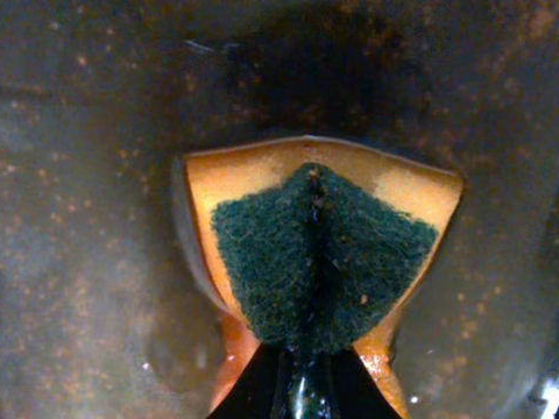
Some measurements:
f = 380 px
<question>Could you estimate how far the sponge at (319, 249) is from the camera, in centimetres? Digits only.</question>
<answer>7.6</answer>
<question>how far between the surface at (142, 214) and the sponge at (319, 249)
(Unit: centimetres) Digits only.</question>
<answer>4.4</answer>
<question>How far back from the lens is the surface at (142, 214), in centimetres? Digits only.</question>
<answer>9.3</answer>
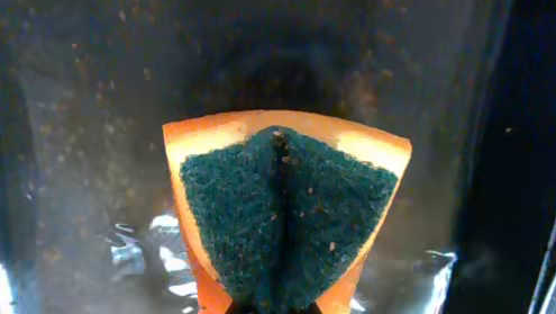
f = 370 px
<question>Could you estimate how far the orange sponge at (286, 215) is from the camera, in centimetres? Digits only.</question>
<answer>7.7</answer>
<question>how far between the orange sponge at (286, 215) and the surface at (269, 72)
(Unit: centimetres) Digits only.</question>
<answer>6.2</answer>
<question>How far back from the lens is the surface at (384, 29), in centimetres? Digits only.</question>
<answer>12.2</answer>
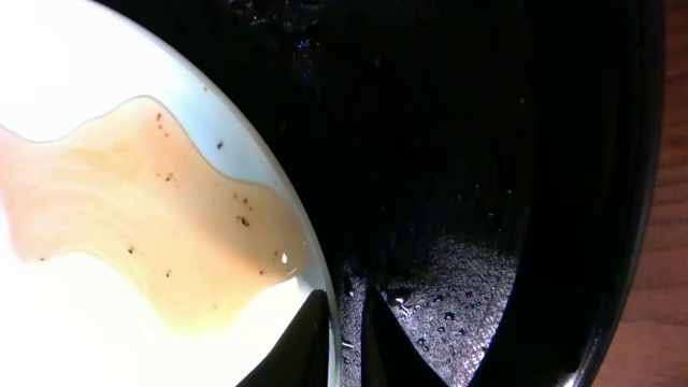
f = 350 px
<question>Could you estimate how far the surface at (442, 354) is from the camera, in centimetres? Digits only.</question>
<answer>10.5</answer>
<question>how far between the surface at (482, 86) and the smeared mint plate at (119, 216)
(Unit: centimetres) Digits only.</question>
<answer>11.2</answer>
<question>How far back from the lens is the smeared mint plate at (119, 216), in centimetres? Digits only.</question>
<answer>10.9</answer>
